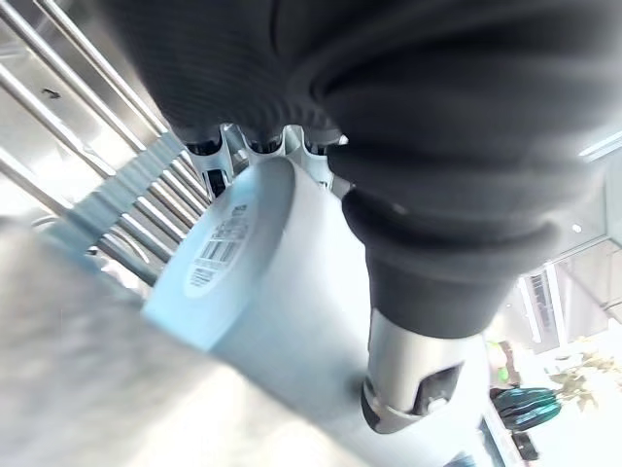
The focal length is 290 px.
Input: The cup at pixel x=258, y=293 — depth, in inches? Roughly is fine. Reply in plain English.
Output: The distance from the camera to the cup at pixel x=258, y=293 is 3 in.
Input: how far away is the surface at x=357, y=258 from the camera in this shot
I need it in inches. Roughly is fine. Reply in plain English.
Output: The estimated depth of the surface at x=357, y=258 from the camera is 4 in.
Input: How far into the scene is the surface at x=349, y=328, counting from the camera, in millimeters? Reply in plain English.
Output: From the lens, the surface at x=349, y=328 is about 99 mm away.
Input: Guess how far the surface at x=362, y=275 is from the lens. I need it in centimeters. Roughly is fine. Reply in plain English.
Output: The depth of the surface at x=362, y=275 is 11 cm.
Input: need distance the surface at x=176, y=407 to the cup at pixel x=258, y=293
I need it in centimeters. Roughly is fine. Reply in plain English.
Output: The vector from the surface at x=176, y=407 to the cup at pixel x=258, y=293 has a length of 4 cm.
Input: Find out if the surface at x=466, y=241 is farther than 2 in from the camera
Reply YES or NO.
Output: YES.
